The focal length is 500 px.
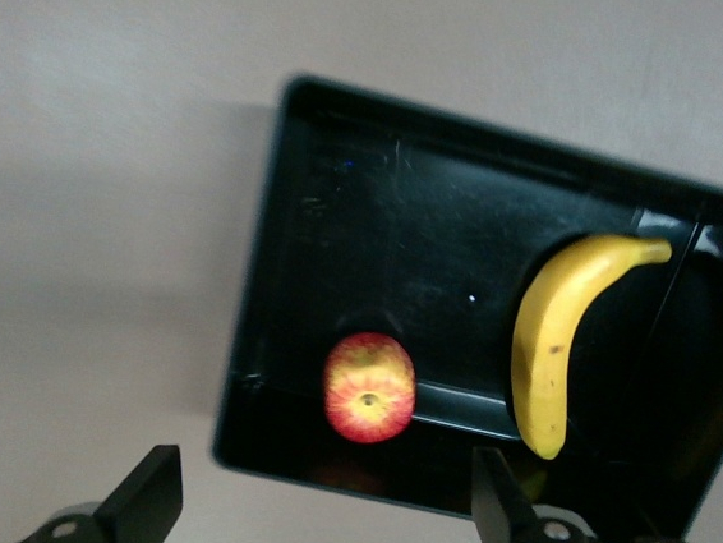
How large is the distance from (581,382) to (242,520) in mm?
319

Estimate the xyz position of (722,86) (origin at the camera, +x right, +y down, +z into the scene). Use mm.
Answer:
(254, -130, 352)

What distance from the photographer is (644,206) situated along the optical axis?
0.37 m

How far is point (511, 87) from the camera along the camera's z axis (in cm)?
35.1

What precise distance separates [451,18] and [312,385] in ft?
0.96

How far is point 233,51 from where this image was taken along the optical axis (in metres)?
0.34

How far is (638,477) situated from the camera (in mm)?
374

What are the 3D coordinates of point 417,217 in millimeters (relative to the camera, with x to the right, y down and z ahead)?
(41, -40, 371)

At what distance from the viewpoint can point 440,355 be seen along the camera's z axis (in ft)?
1.30

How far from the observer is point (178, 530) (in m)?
0.44

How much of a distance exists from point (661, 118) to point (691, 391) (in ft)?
0.65

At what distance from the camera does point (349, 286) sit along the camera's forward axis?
38.4cm

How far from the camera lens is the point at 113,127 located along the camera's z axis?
0.35m

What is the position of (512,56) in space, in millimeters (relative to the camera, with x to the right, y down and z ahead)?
(105, -148, 346)

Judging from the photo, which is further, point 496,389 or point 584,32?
point 496,389

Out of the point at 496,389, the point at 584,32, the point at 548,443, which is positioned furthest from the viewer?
the point at 496,389

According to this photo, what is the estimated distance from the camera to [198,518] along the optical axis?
43.5 cm

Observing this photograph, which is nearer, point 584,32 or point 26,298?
point 584,32

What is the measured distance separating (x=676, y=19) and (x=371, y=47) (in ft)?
0.68

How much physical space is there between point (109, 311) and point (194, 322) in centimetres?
6.8

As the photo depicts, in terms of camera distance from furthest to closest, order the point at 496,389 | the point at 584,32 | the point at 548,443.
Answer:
the point at 496,389
the point at 548,443
the point at 584,32

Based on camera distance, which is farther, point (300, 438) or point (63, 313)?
point (63, 313)

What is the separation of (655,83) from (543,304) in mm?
174
